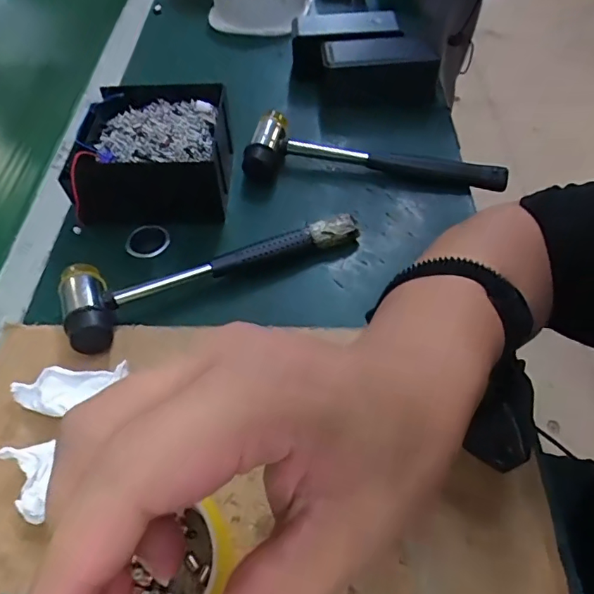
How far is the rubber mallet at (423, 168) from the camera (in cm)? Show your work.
Endpoints: (243, 158), (507, 168)
True size ≈ 26.7 cm
Size in pixels = √((507 − 243)² + (168 − 158)²) = 264 px
Focal length ≈ 490 px
Distance = focal length × true size / size in pixels = 490 × 26.7 / 264 = 49.6 cm
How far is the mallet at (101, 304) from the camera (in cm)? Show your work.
Endpoints: (57, 291), (359, 234)
True size ≈ 26.1 cm
Size in pixels = √((359 − 57)² + (291 − 234)²) = 307 px
Distance = focal length × true size / size in pixels = 490 × 26.1 / 307 = 41.7 cm
